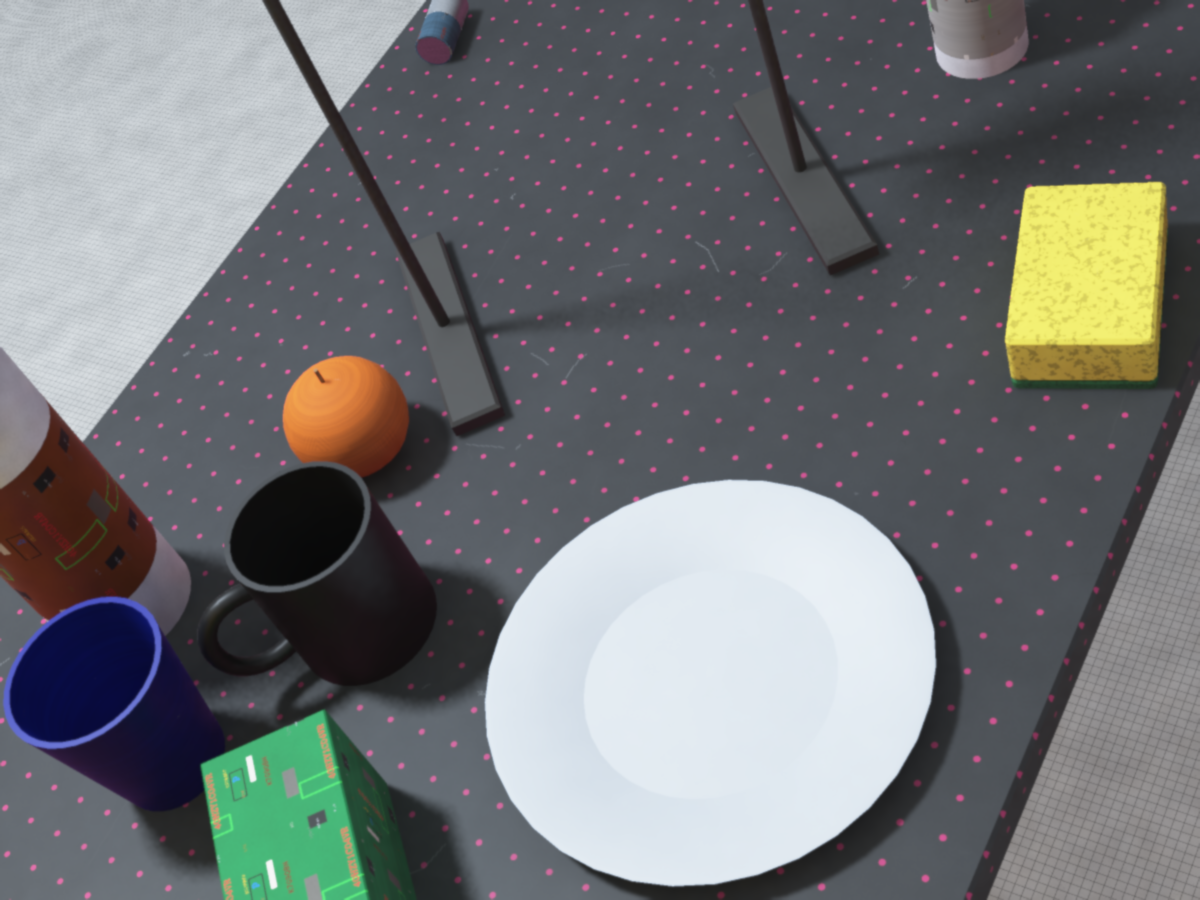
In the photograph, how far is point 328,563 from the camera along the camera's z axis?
2.973 feet

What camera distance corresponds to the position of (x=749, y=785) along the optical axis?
77.0 centimetres

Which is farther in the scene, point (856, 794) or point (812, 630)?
point (812, 630)

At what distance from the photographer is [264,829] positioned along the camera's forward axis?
0.74 m

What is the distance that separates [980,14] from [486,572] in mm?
429

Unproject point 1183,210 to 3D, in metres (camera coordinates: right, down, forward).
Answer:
(0.312, -0.128, 0.906)

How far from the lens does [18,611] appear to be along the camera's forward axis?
0.97 m

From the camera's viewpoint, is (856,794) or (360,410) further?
(360,410)

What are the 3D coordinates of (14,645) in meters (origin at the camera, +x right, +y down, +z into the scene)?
(-0.331, 0.111, 0.959)

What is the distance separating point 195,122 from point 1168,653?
1810 mm

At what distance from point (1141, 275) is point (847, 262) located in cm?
16.8

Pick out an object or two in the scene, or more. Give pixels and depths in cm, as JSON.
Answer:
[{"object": "battery", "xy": [441, 30], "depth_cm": 116.0}, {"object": "cup", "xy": [98, 686], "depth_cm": 86.2}]

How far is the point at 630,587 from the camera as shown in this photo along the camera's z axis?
852 millimetres

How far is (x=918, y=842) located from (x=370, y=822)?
0.799ft

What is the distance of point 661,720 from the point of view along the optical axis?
2.636ft

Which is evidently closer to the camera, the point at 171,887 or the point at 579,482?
the point at 171,887

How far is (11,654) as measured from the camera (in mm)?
955

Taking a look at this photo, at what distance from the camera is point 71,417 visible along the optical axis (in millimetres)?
2448
